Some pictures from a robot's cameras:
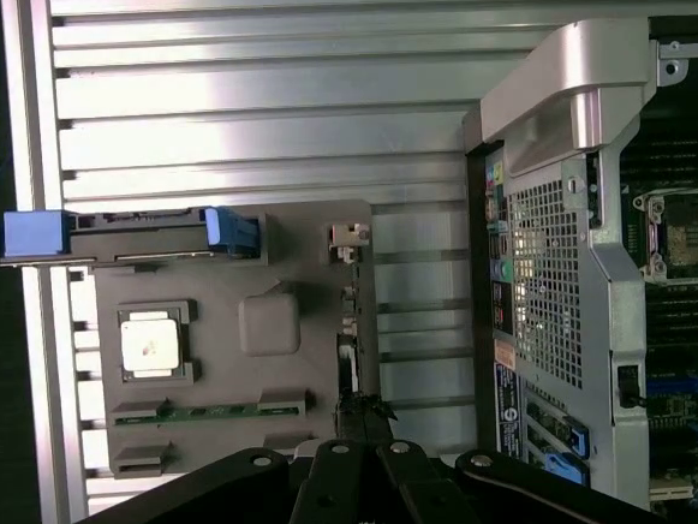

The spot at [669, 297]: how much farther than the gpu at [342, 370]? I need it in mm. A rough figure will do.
71 mm

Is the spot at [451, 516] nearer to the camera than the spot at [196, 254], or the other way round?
the spot at [451, 516]

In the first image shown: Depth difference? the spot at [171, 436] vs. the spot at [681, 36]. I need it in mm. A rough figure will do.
146 mm

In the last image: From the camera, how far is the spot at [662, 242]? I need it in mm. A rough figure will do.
371 mm

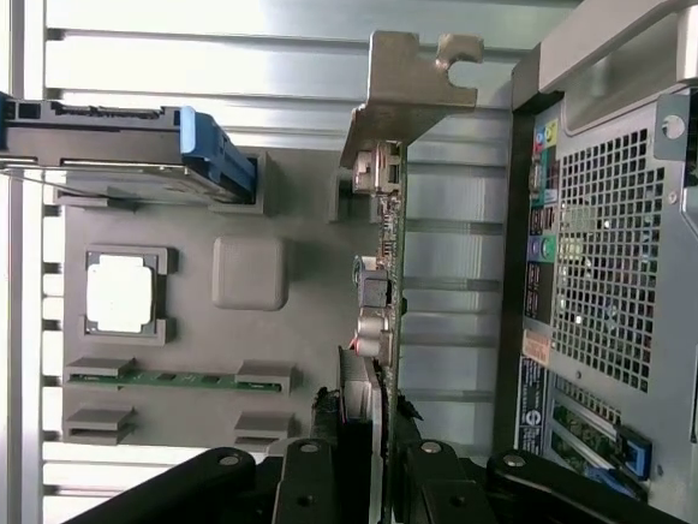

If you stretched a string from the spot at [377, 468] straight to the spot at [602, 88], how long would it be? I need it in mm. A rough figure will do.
230 mm

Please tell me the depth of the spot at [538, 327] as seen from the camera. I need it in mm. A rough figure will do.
290 mm

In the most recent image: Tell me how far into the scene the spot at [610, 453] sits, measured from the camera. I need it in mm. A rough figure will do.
215 mm

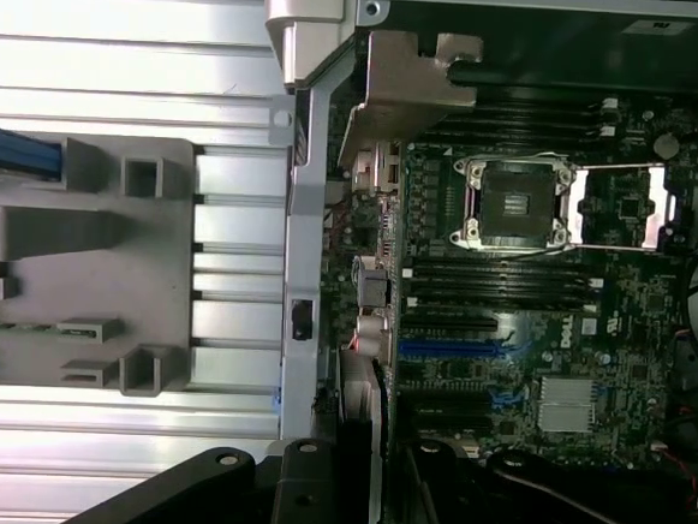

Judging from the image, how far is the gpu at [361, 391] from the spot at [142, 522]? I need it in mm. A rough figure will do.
70 mm

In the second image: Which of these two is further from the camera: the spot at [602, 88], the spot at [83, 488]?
the spot at [83, 488]

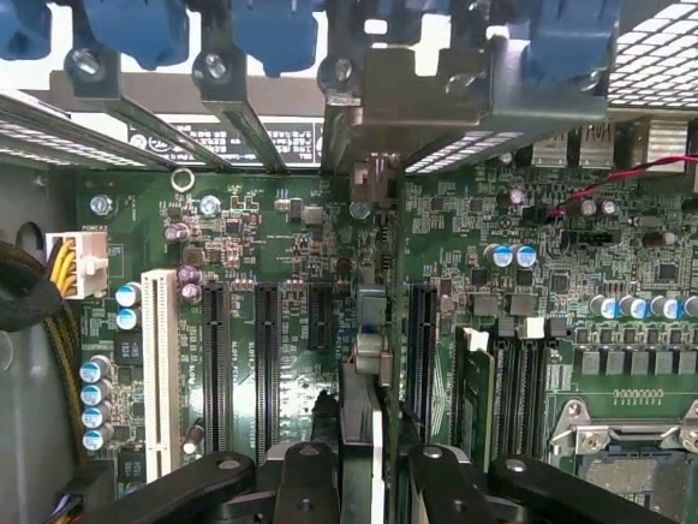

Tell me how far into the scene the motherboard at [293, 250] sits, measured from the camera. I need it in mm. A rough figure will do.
186 mm

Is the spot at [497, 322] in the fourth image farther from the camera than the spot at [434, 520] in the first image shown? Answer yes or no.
yes

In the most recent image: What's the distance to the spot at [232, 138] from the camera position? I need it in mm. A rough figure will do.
182 mm

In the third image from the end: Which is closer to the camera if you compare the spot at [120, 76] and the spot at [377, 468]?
the spot at [377, 468]

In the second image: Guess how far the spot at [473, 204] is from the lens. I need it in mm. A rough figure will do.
328 mm

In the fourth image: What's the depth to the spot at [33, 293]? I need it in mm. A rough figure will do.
138 mm

